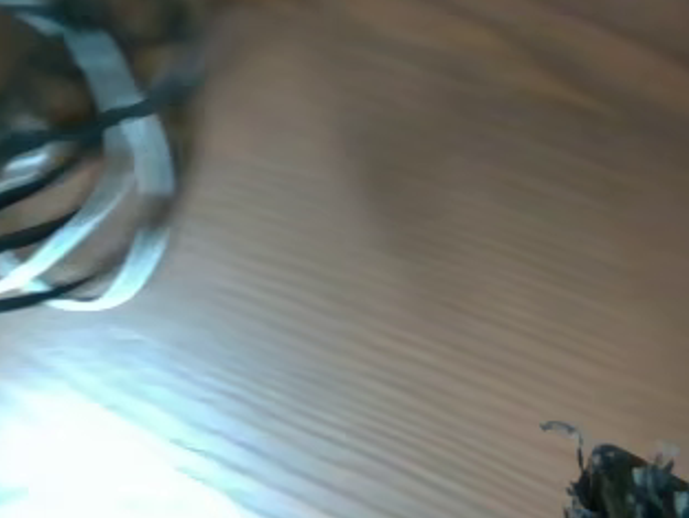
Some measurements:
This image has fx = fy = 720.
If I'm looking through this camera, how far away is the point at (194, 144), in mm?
Depth: 251 millimetres.
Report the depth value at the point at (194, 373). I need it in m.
Roughly 0.252 metres.
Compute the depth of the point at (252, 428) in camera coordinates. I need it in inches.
I'd say 10.0 inches.
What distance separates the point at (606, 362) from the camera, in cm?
25.6 centimetres or so.
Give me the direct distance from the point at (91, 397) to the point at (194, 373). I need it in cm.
Somewhere around 4.0 centimetres.
